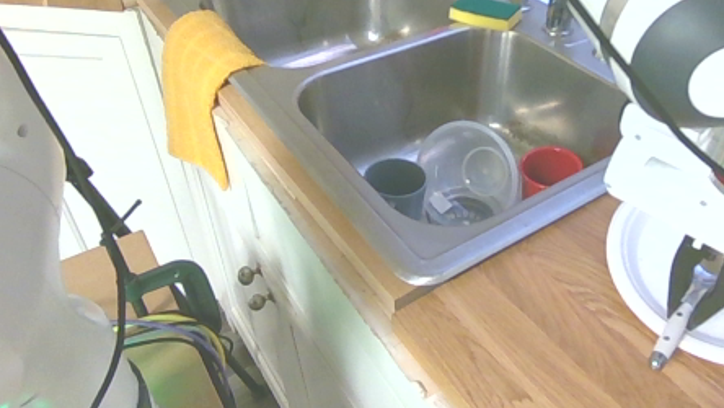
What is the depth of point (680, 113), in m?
0.340
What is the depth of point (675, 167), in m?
0.470
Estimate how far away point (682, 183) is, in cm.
47.0
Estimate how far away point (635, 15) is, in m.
0.338
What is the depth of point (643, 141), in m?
0.476
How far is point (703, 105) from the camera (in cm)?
33.5
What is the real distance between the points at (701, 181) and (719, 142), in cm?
5.4
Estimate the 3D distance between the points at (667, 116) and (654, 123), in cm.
12.4
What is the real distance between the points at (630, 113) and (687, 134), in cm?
4.8
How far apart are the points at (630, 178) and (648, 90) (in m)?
0.173
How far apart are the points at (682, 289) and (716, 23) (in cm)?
28.4
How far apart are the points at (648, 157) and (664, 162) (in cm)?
1.3
